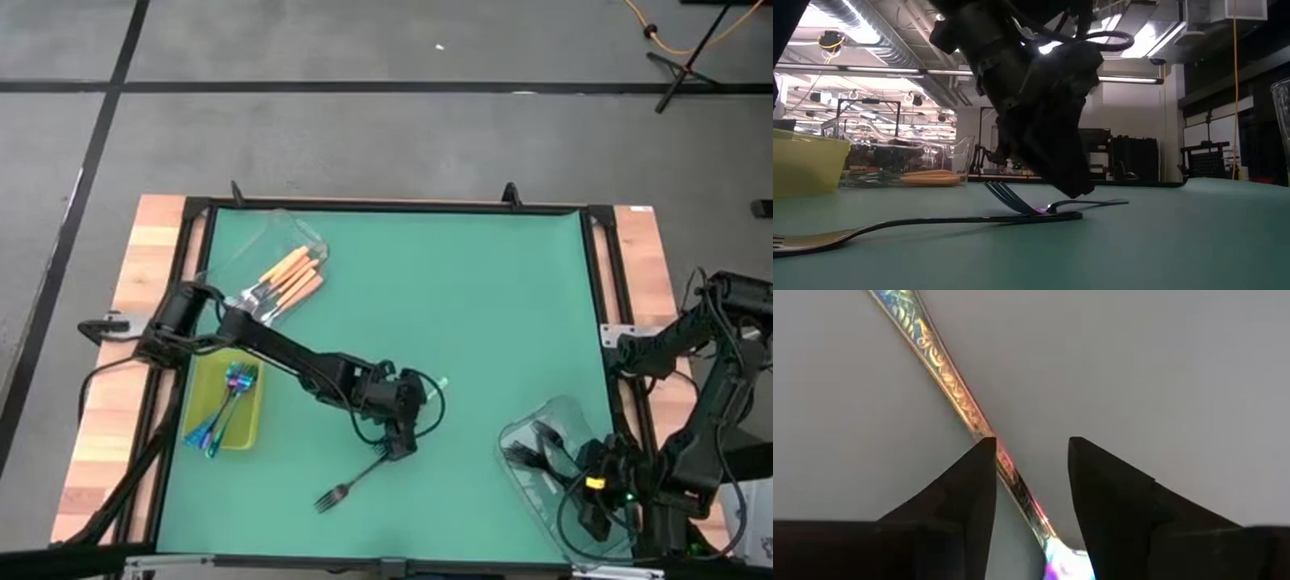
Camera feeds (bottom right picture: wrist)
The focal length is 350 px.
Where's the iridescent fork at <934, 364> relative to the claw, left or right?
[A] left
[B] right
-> [A] left
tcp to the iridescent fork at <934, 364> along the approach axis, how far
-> 1.6 centimetres
